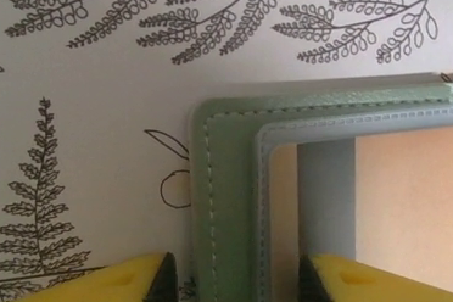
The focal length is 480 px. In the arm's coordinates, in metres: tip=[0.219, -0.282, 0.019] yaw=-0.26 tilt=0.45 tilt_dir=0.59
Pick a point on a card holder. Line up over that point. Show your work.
Card holder: pixel (245, 272)
Going straight down, the gripper lands at: (237, 273)
Offset right in the image ≈ 0.002 m
Offset up in the image ≈ 0.000 m
Image right, in the arm's axes = (cos(yaw), sin(yaw)) = (cos(-0.26), sin(-0.26)) = (0.966, -0.257)
Image up, in the arm's axes = (-sin(yaw), cos(yaw)) = (0.257, 0.966)
Move = offset right × image right + offset up × image up = 0.002 × (0.966, -0.257) + 0.000 × (0.257, 0.966) = (0.002, -0.001) m
Goal = tip + move = (0.219, -0.282) + (0.002, -0.001) = (0.221, -0.283) m
Distance to move = √(0.002² + (-0.001)²) = 0.002 m
Lined up already (within 0.02 m)? 0.002 < 0.02, so yes
